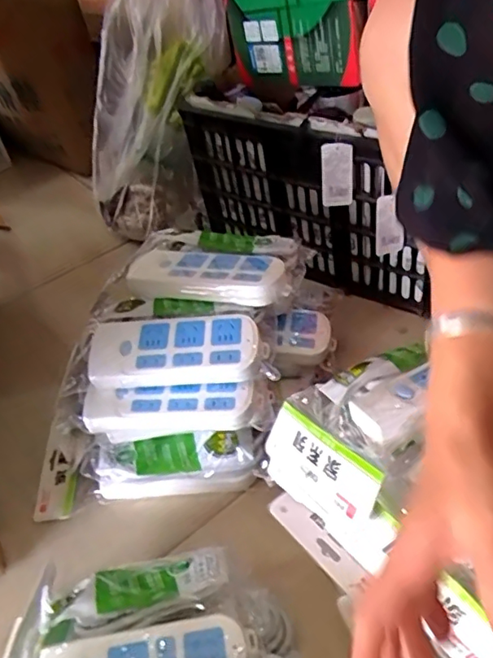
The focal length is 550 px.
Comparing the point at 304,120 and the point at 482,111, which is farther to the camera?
the point at 304,120

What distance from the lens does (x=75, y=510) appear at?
2.192 ft

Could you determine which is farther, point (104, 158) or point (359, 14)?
point (104, 158)

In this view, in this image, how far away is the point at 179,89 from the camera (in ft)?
2.92

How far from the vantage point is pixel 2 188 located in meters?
1.27

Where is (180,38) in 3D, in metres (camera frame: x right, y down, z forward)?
(-0.106, -0.463, 0.875)

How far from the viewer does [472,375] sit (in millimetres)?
309

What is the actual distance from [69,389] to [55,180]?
0.85 metres

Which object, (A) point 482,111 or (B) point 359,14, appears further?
(B) point 359,14

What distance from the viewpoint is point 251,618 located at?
1.754ft

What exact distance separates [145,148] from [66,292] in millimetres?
299

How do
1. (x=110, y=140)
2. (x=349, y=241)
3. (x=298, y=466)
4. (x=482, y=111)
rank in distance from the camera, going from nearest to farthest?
(x=482, y=111), (x=298, y=466), (x=349, y=241), (x=110, y=140)

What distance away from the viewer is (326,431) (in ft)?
1.55

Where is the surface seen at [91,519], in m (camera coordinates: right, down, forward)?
(-0.185, 0.227, 0.662)

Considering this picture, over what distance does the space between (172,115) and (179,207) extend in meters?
0.17

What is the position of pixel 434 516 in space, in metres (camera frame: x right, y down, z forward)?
(0.095, 0.095, 0.279)

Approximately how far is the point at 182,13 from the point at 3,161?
2.332 ft

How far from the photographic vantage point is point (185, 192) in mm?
1038

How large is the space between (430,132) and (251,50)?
1.811ft

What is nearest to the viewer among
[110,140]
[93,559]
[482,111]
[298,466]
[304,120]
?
[482,111]

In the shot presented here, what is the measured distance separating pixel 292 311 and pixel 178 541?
0.32 meters

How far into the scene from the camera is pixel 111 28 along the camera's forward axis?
83.6 centimetres

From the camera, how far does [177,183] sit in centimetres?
100.2
